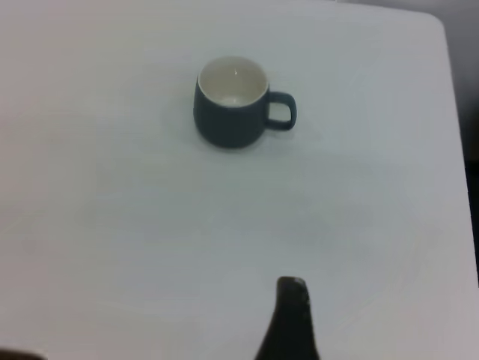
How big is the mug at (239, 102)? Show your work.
Real size ≈ 12.4 cm
Endpoints: (194, 102), (295, 102)
Size in the image = 295 - 194 = 101 px
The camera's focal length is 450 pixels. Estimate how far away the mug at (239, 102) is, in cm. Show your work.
Distance = focal length × real size / size in the image = 450 × 12.4 / 101 = 55.2 cm
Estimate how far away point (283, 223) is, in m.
0.525
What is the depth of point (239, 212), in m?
0.528
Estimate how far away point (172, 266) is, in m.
0.492
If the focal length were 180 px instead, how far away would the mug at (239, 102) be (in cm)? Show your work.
Distance = focal length × real size / size in the image = 180 × 12.4 / 101 = 22.1 cm
